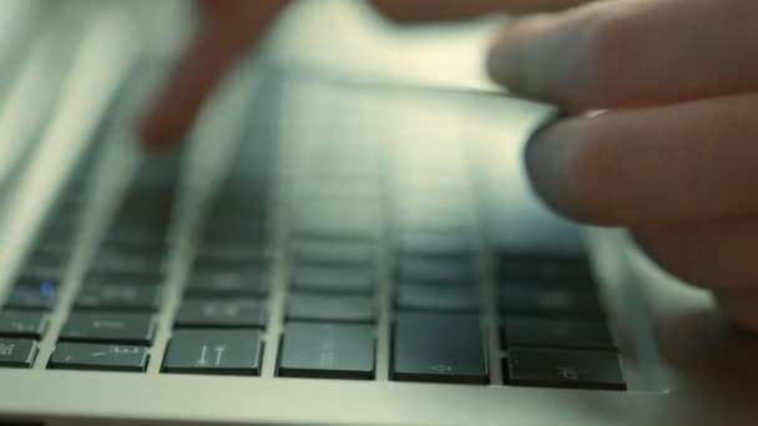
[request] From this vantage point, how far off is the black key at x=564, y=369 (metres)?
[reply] 0.196 m
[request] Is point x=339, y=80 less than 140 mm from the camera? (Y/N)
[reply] N
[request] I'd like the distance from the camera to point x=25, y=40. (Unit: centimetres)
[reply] 28.4 cm
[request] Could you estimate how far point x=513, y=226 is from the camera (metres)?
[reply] 0.241 m
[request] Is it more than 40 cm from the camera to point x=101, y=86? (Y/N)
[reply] N
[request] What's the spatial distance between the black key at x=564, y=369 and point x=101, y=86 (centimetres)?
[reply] 12.9 cm
